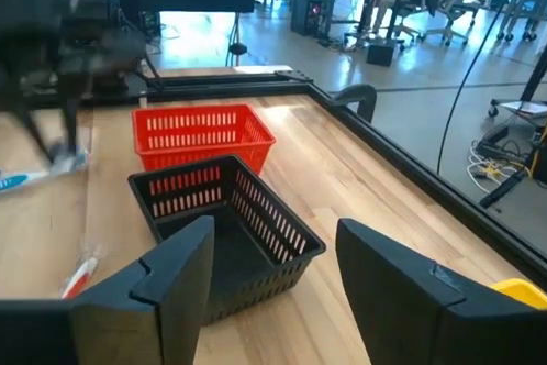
**How far does the hand need to go straight ahead to be even with the black bin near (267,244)? Tell me briefly.**
Close to 188 millimeters.

**need the TCP aimed at the black bin, camera frame up or down? Answer in a sentence.**
Shift down.

